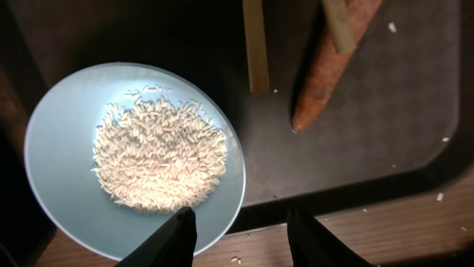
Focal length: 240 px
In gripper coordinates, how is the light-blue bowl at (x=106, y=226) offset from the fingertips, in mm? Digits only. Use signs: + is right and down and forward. -86, +51, +42
